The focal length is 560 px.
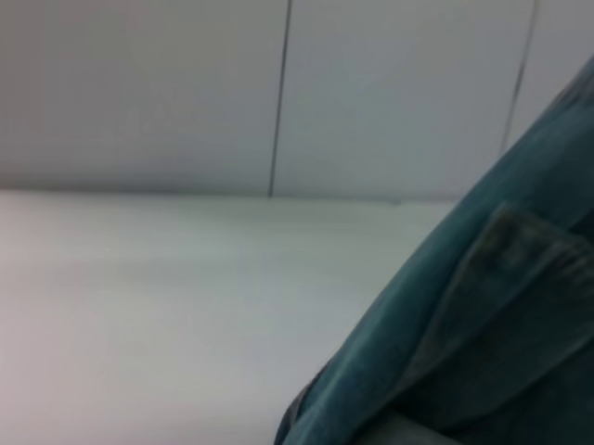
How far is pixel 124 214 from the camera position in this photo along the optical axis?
0.711 metres

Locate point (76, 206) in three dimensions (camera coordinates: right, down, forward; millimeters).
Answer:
(-289, -23, 723)

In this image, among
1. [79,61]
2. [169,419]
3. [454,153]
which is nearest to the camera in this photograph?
[169,419]

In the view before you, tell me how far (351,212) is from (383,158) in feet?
0.339

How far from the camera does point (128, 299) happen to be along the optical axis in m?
0.475

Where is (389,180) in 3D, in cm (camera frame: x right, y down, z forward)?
(13.8, -7.0, 89.8)

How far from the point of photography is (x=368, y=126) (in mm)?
855

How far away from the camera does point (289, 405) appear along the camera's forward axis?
35.1cm

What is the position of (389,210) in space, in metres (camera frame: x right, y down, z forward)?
(0.139, -0.021, 0.900)

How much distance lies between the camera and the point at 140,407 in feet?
1.101

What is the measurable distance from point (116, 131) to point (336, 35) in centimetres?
33.0

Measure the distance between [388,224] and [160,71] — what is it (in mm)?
380

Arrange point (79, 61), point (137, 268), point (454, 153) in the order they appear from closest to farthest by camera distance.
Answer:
point (137, 268), point (79, 61), point (454, 153)

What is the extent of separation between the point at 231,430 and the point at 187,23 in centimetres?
57.0

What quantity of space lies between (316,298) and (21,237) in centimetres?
31.6

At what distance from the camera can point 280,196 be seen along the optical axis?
86.0 cm

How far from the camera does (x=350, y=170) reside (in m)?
0.875

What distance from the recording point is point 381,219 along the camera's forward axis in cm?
84.2

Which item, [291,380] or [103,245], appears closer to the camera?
[291,380]

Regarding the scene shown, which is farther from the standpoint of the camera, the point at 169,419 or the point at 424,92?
the point at 424,92

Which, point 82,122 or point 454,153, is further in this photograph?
point 454,153

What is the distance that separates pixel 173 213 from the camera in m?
0.742

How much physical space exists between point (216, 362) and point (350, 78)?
542mm
